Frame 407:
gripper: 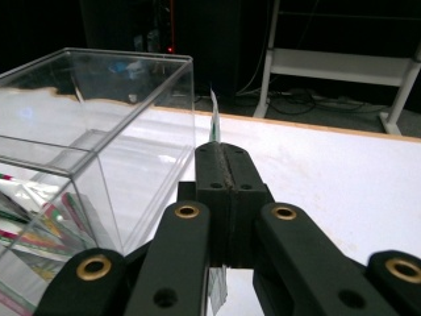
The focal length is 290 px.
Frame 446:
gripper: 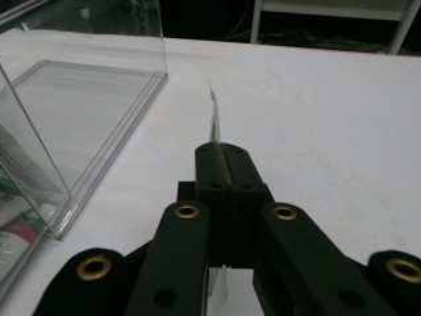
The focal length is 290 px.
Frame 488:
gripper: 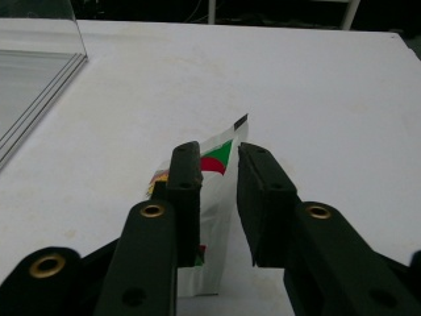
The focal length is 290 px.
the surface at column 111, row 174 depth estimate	17.5 centimeters
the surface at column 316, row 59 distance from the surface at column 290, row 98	7.2 centimeters
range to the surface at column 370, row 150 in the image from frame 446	21.5 centimeters
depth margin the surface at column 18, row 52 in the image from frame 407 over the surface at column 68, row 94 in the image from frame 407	88.9 centimeters
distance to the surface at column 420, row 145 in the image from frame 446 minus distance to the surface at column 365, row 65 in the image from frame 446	-8.5 centimeters
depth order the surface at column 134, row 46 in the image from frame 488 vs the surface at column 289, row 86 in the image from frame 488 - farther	The surface at column 134, row 46 in the image from frame 488
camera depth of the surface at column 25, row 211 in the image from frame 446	15.3 centimeters
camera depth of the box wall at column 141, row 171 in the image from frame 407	21.4 centimeters
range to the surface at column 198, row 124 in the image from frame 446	23.5 centimeters
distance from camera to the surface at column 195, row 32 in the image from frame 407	170.6 centimeters
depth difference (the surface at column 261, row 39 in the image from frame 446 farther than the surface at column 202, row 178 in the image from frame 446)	181.2 centimeters
